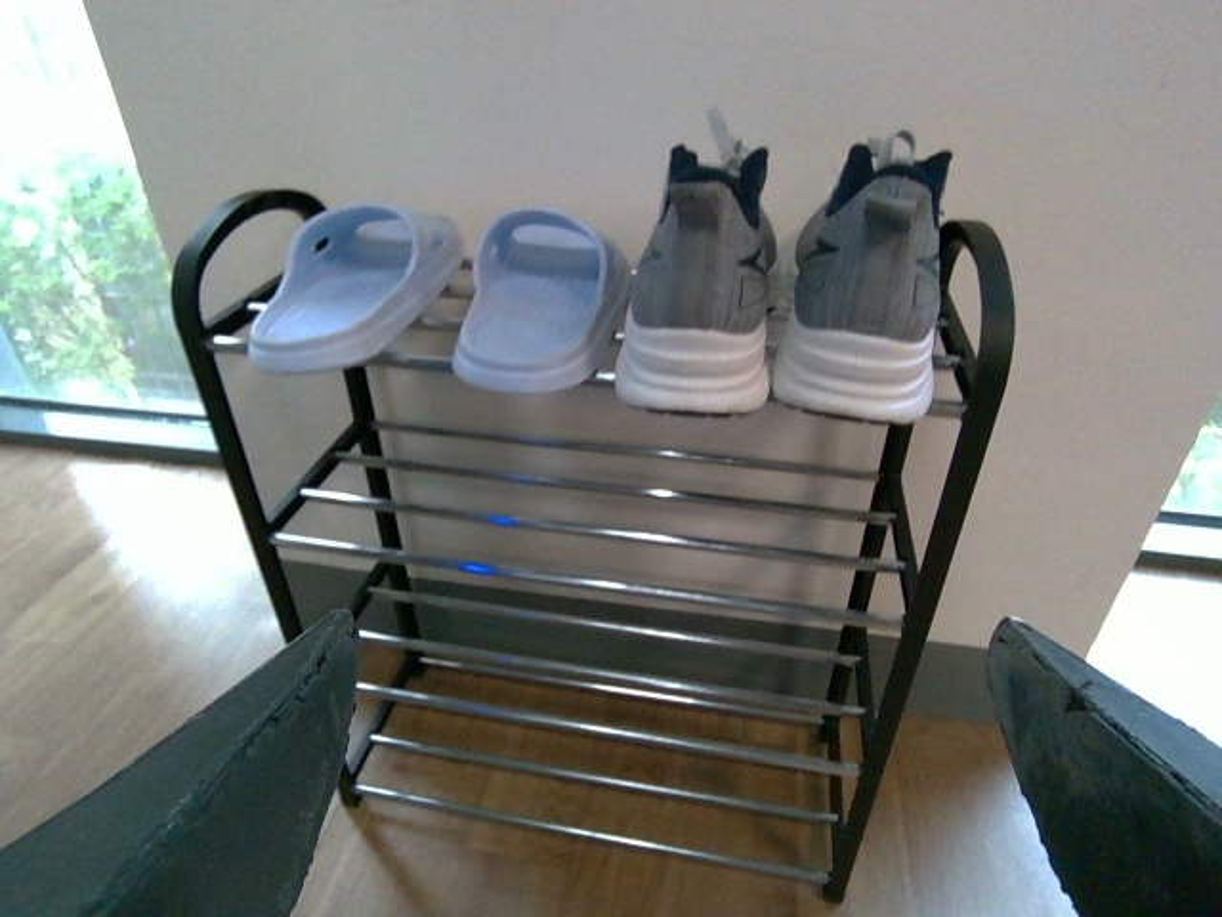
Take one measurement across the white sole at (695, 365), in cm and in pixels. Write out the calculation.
Real size: about 7.5 cm
Edges: (620, 358), (766, 373)
Size in pixels = sqrt((766 - 620)^2 + (373 - 358)^2) = 147 px
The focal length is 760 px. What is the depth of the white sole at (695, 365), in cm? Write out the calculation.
Distance from the camera = focal length * real size / size in pixels = 760 * 7.5 / 147 = 38.8 cm
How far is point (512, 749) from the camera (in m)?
0.803
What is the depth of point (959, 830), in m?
0.716
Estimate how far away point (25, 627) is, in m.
1.036
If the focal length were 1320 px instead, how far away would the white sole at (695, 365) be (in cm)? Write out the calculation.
Distance from the camera = focal length * real size / size in pixels = 1320 * 7.5 / 147 = 67.3 cm
